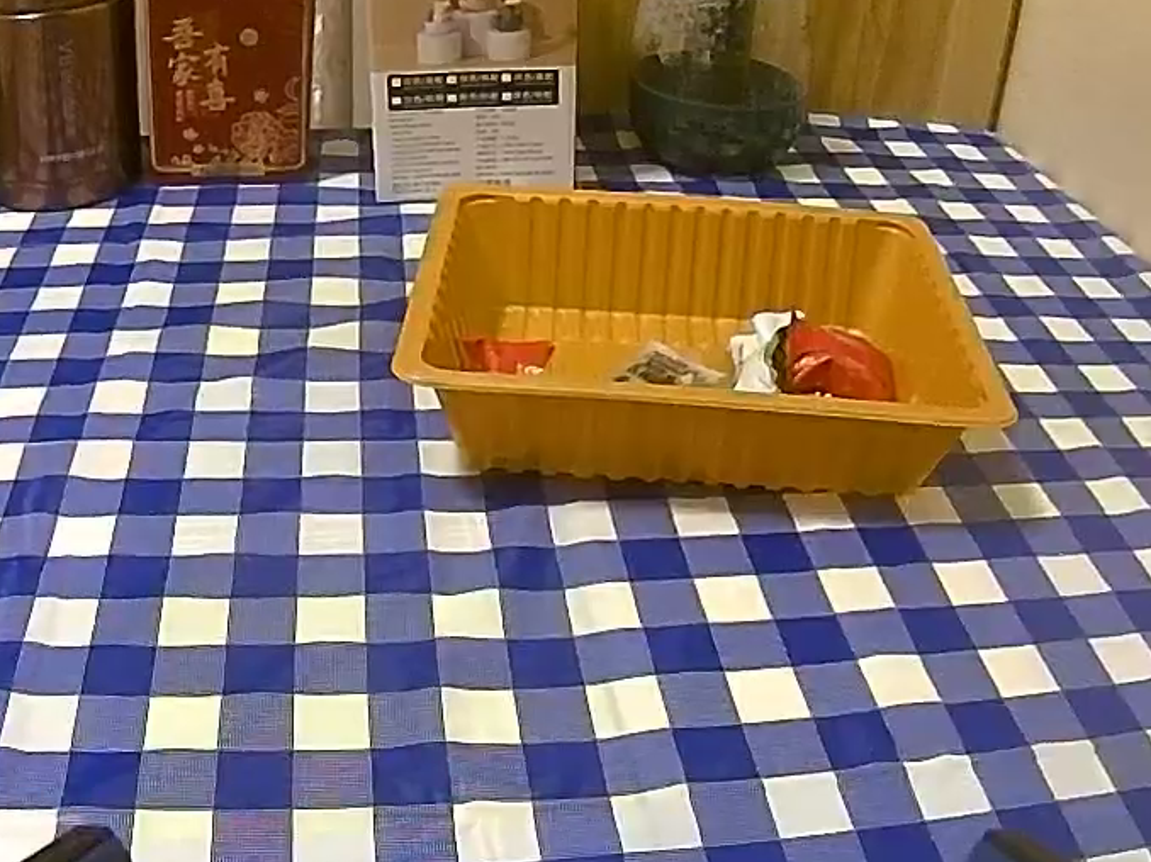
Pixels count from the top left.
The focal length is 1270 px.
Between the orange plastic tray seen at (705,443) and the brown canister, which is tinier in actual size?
the brown canister
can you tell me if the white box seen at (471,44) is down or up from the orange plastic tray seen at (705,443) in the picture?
up
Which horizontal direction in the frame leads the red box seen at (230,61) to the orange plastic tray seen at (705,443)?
right
